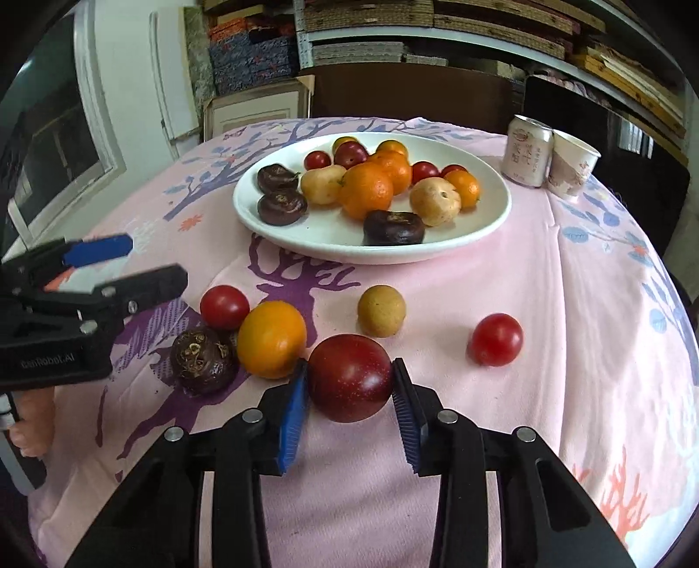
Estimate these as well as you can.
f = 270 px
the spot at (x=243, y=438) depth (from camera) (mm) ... 65
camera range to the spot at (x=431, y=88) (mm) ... 770
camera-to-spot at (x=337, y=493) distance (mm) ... 98
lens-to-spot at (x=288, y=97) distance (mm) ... 911
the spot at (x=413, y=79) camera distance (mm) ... 768
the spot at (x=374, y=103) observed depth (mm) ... 887
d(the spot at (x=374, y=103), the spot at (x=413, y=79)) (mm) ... 199
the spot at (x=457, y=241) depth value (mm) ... 148
